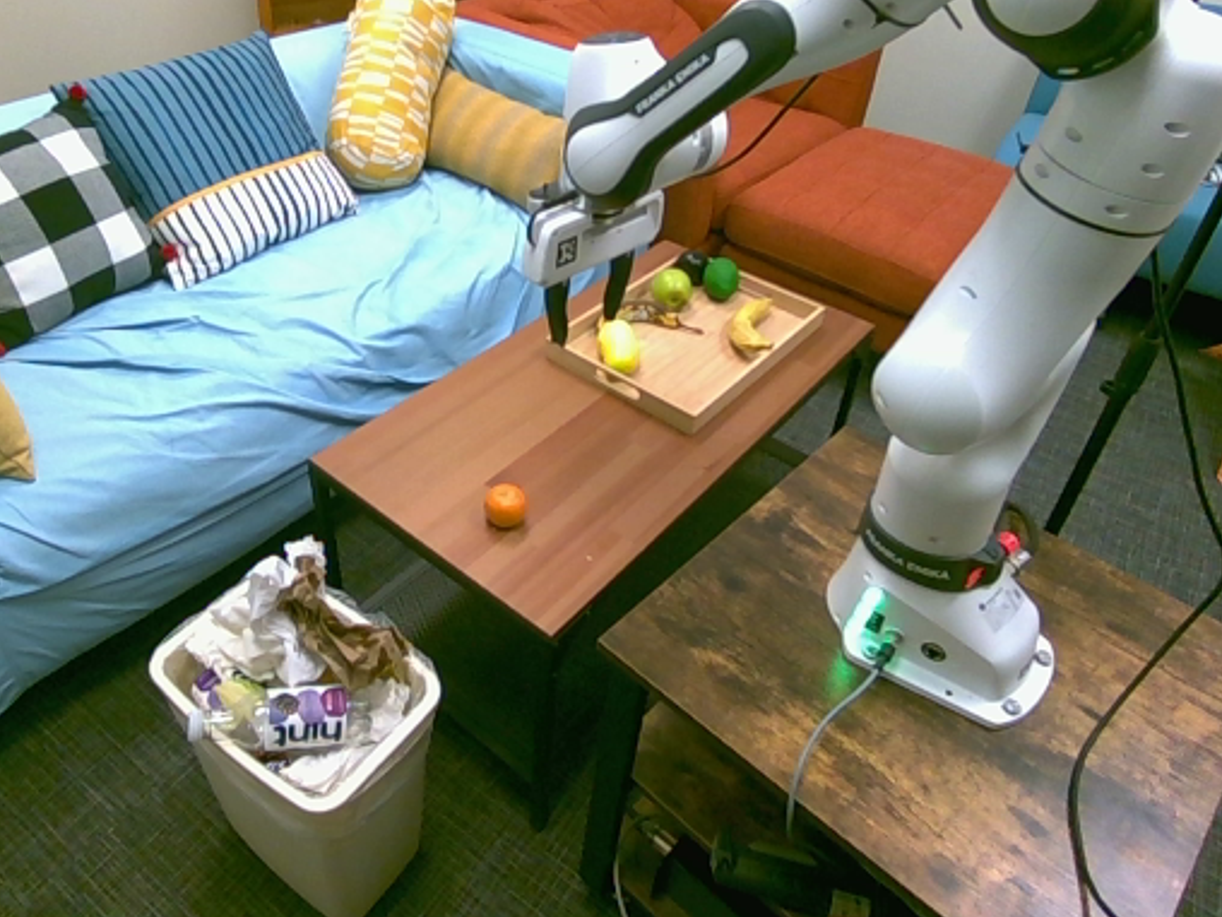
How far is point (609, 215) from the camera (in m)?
1.051
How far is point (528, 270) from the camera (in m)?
1.046
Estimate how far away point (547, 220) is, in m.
1.019
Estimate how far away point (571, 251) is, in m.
1.050
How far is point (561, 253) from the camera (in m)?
1.041
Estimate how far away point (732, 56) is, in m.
0.778
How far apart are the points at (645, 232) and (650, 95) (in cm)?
31.4
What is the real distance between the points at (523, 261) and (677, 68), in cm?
30.3
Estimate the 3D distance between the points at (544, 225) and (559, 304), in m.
0.114
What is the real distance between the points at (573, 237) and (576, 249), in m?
0.015
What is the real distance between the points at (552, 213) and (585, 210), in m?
0.042
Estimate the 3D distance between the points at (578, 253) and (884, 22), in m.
0.409
